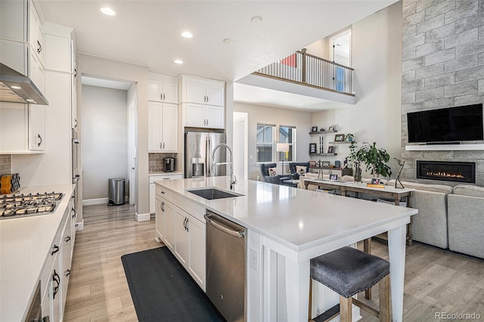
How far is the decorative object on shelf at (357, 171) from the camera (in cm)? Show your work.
Endpoints: (357, 161), (358, 182)
Physical size ≈ 35.3 cm
Size in pixels = √((358 − 357)² + (182 − 161)²) = 21 px
Focal length ≈ 240 px
Depth = focal length × physical size / size in pixels = 240 × 35.3 / 21 = 403.4 cm
